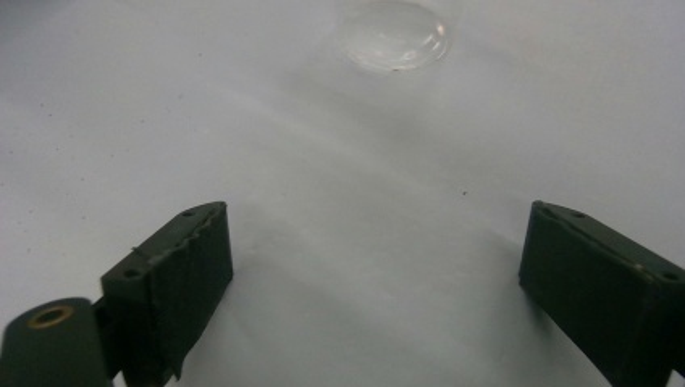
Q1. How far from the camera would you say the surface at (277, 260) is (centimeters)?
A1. ~10.7 centimeters

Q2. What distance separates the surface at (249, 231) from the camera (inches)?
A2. ~4.4 inches

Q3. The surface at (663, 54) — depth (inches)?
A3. ~5.8 inches

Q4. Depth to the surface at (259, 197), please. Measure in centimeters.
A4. ~11.7 centimeters

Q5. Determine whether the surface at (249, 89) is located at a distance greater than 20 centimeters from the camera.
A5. no

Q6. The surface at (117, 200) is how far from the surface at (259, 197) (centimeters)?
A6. ~4.8 centimeters

